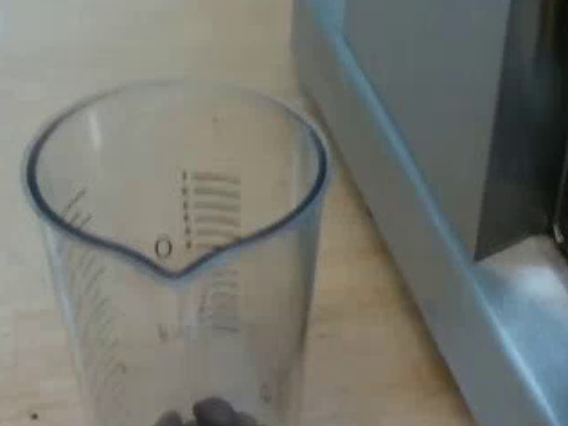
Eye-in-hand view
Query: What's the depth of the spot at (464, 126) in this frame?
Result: Roughly 0.258 metres.
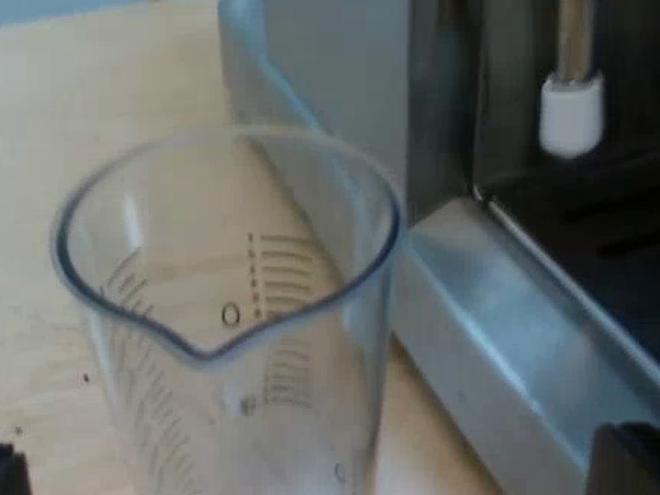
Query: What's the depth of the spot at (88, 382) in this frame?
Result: Roughly 0.265 metres.
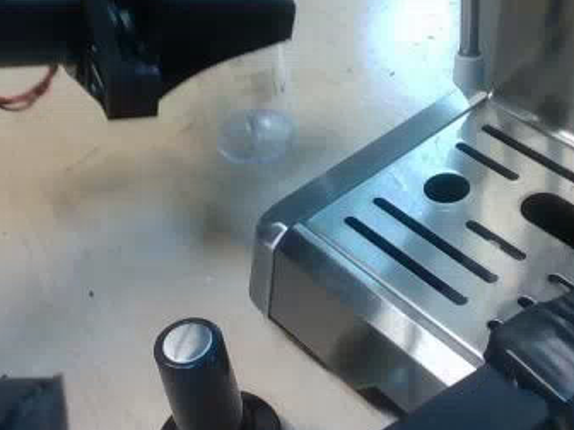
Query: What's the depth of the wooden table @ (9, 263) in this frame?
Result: Roughly 0.511 metres.
